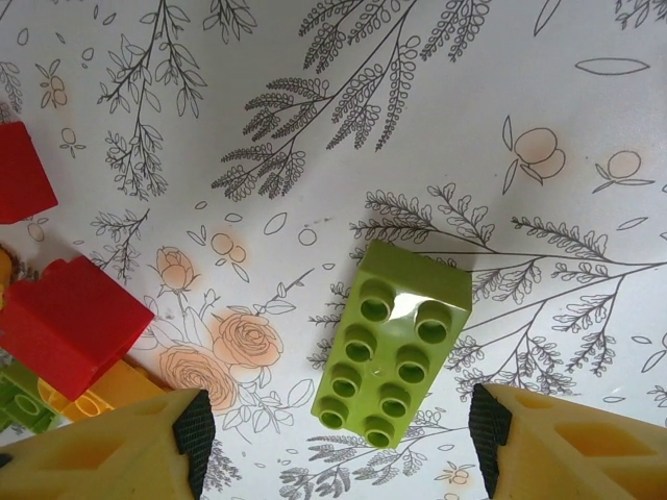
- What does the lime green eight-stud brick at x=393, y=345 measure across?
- 0.03 m
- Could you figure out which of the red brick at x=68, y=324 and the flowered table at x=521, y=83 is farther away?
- the red brick
